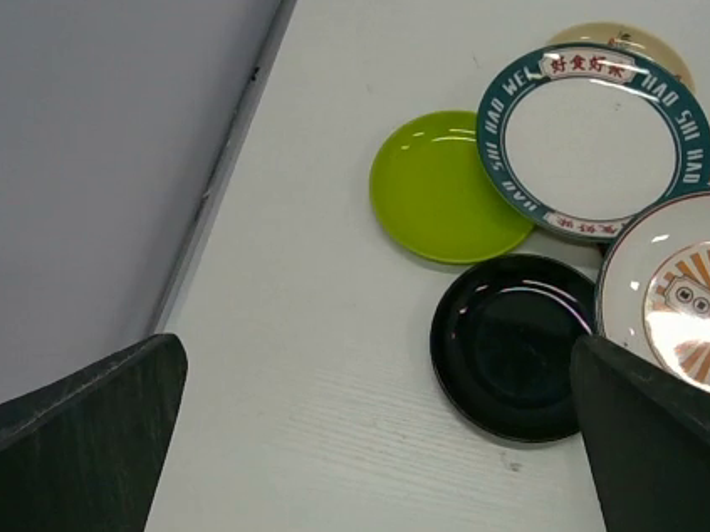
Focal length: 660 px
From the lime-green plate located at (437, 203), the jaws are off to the left as seen in the photo.
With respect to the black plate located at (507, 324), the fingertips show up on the left side of the frame.
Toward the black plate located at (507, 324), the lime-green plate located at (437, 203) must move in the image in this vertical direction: down.
